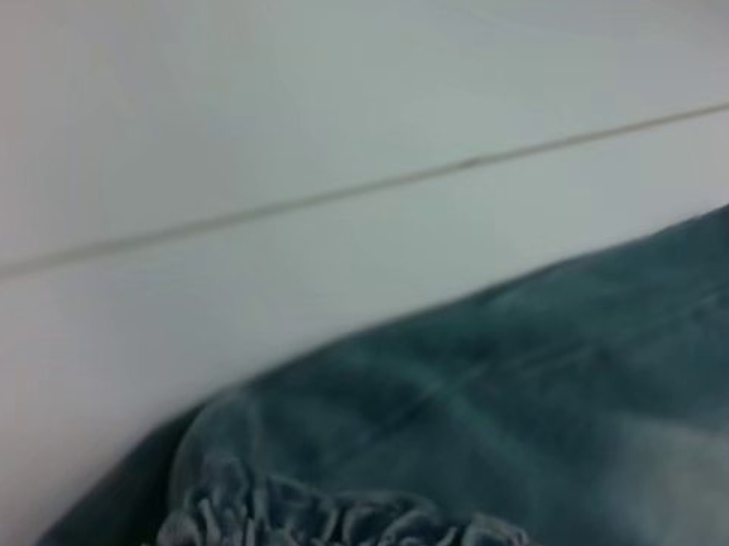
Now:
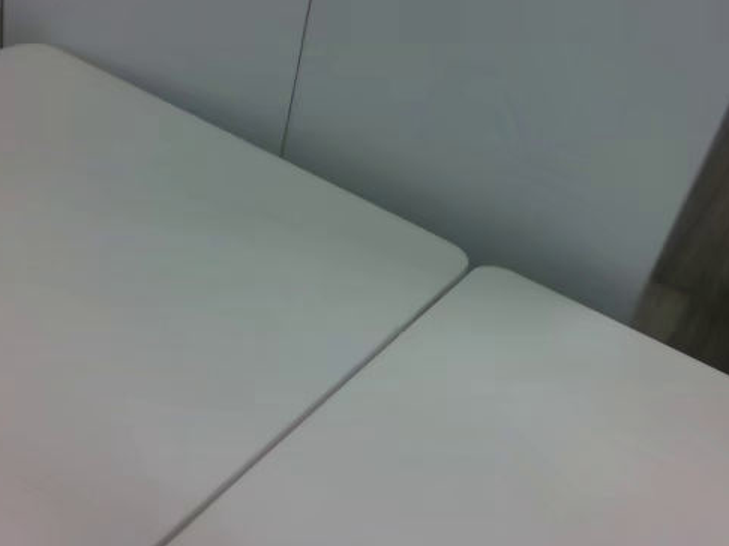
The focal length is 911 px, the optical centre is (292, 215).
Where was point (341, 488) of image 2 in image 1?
[682, 180]
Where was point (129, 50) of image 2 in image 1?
out of view
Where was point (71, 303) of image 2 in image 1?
out of view
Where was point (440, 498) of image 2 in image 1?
out of view
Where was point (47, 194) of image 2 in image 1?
out of view
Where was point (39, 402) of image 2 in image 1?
[412, 23]
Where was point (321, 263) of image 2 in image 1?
[686, 22]
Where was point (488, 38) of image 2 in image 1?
out of view
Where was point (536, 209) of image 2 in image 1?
out of view
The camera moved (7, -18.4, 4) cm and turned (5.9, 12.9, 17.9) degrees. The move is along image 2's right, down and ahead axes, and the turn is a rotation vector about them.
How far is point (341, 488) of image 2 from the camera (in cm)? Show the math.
In image 1: (682, 180)
Lens distortion: small
Without the rotation = (682, 180) rotated by (-5.9, -12.9, -17.9) degrees = (446, 192)
Disparity in y = 192 - 488 = -296 px
Pixels from centre = 192 - 215 = -23 px
Depth = (focal length × move down - pixels from centre × move ahead) / disparity = (911 × (-18.4) - (-23) × 4) / (-296) = (-16762.4 - (-92)) / (-296) = -16670.4 / (-296) = 56.3 cm
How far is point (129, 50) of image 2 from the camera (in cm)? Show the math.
In image 1: out of view, so can't triangulate
Depth by eye ≈ 101.4 cm
